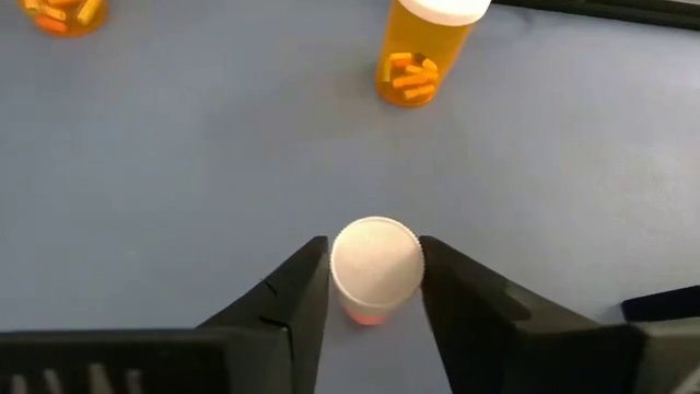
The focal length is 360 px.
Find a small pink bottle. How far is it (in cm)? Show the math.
Location: (374, 268)
Edges: (339, 297), (411, 231)
Span in pixels = √((411 − 339)² + (297 − 231)²) = 98 px
Real span ≈ 2.7 cm
Distance from the camera = focal length × real span ÷ span in pixels = 360 × 2.7 ÷ 98 = 9.9 cm
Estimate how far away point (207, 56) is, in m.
0.207
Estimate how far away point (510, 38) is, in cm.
24.8
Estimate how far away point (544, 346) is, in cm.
5.2
